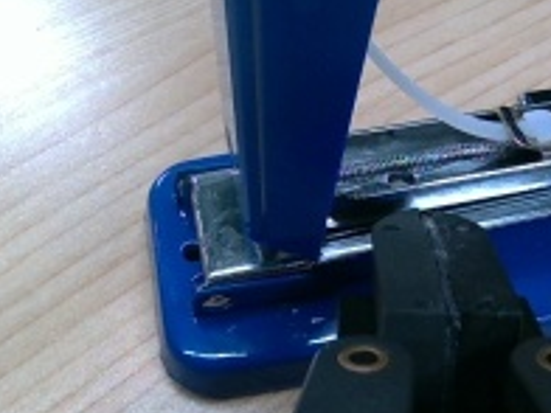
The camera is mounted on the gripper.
**Depth reading at pixel 251,271 in centimeters? Number only.**
10.4

**Quick one: pixel 316,254 or pixel 504,18, which is farther out from the camera?**
pixel 504,18

**Let me know the depth of pixel 161,66. I need it in centimeters. Number only.**
16.7

**Determine whether pixel 285,355 or pixel 529,355 is closer to the camera.**
pixel 529,355

**distance camera pixel 175,285
I need it in centimeters. Number only.**
11.2

